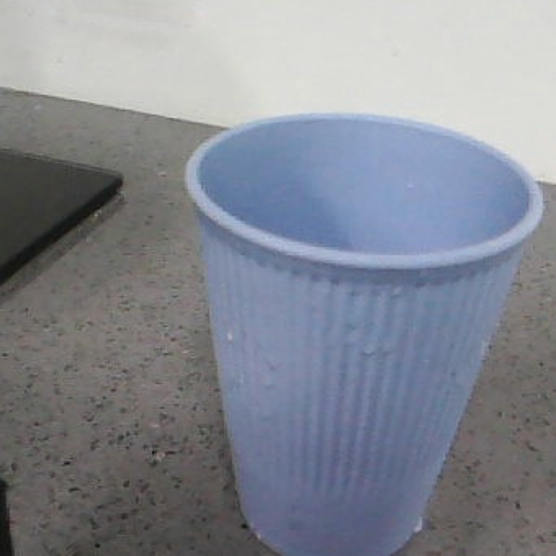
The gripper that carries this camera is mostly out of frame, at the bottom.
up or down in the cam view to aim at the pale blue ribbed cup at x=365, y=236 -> up
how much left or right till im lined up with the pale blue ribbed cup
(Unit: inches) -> 0.6 right
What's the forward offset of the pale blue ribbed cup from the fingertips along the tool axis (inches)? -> 4.6
